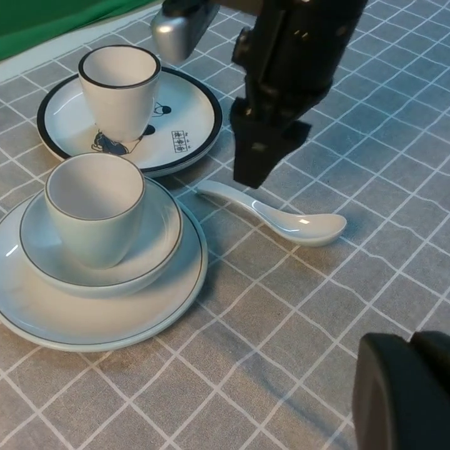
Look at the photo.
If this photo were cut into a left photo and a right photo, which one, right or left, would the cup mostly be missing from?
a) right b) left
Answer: a
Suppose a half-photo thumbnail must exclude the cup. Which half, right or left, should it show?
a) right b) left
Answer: a
